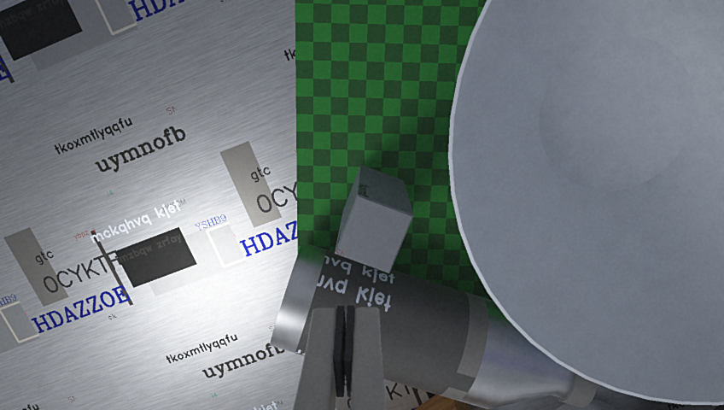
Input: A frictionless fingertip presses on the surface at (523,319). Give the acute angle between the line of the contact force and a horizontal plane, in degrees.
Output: 11
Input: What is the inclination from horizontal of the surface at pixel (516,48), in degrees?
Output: 53
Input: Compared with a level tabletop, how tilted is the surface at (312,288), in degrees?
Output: 37
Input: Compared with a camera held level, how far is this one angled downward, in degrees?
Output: 76
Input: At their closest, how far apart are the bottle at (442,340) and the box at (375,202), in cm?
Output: 1.7
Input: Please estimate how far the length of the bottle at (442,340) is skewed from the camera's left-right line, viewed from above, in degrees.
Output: 18
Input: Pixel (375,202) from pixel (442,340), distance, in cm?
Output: 9.2
